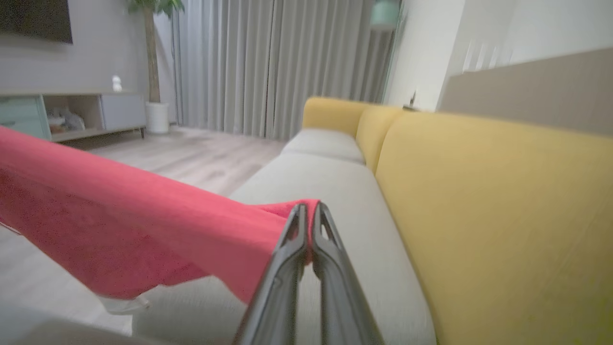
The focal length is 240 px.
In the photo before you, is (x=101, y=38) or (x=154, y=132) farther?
(x=154, y=132)

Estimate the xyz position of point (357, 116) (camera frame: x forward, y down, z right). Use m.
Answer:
(2.399, -0.766, 0.515)

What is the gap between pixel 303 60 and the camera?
121.28 inches

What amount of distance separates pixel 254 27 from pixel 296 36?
561 mm

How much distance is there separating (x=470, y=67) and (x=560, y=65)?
69.2 cm

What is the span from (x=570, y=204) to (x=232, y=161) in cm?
219.1

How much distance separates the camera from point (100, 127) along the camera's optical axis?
205.5 cm

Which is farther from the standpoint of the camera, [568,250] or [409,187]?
[409,187]

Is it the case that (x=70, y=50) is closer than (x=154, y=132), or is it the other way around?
(x=70, y=50)

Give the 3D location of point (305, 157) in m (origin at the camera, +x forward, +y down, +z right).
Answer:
(1.228, -0.175, -0.006)

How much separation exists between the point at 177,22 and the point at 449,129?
12.510 ft

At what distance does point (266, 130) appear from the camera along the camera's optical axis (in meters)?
3.44

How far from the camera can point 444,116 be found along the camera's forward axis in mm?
803

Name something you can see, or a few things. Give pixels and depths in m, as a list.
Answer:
- wooden floor (191,153): 2.271 m
- yellow-backed sofa (503,201): 0.380 m

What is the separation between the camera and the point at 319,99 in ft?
8.33

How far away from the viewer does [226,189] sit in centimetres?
160.8

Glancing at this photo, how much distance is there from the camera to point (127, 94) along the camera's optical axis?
2.21 metres

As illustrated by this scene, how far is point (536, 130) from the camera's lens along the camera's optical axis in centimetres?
42.8
